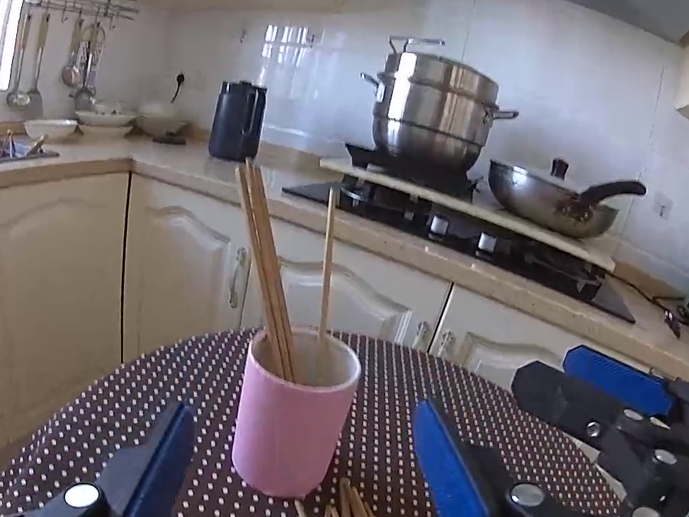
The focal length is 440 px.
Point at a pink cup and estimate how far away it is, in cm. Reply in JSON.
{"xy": [288, 426], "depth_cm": 28.2}
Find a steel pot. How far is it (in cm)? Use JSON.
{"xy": [571, 212], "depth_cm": 70.0}
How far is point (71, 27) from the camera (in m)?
1.127
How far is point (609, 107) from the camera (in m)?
0.889
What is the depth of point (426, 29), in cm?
108.1
